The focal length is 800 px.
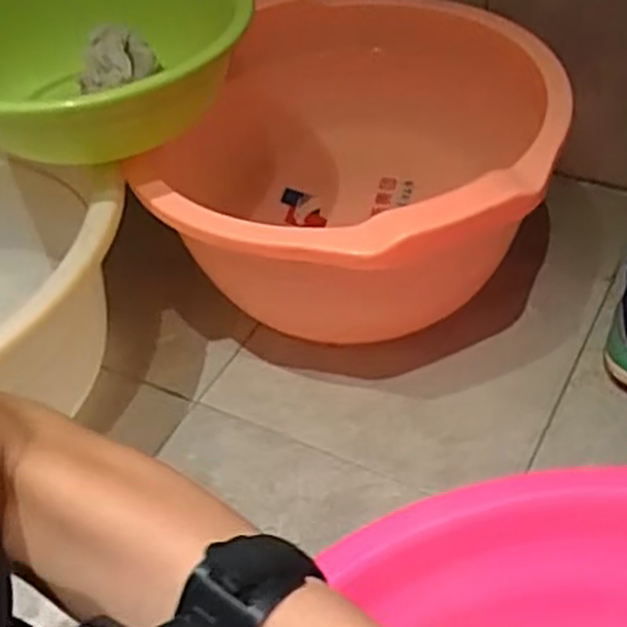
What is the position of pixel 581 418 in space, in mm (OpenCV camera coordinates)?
(235, 92, 679)

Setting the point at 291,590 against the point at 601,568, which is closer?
the point at 291,590

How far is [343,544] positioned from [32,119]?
0.41 metres

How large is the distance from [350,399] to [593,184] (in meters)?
0.40

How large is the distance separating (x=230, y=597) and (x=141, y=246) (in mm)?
572

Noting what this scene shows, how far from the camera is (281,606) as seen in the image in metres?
0.29

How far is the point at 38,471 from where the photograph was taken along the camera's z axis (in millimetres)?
332

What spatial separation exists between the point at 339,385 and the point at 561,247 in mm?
296

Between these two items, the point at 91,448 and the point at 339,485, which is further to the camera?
the point at 339,485

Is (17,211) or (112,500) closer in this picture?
(112,500)

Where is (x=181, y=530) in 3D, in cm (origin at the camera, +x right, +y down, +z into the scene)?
(-5.3, 8.8, 32.1)

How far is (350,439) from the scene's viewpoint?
69.5 cm

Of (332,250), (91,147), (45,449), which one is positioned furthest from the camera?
(91,147)

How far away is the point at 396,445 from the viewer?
68.6 centimetres

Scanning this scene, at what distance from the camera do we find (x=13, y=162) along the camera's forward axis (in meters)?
0.83

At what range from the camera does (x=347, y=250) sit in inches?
23.33

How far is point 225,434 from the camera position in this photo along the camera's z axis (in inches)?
28.24

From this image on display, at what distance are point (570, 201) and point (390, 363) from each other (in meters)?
0.31

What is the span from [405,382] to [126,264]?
305mm

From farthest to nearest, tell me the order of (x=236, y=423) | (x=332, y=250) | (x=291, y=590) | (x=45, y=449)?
(x=236, y=423)
(x=332, y=250)
(x=45, y=449)
(x=291, y=590)

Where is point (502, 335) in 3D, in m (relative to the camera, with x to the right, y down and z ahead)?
(0.185, 0.022, 0.766)

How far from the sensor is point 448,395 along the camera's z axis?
0.71 m

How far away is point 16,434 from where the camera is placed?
341 mm
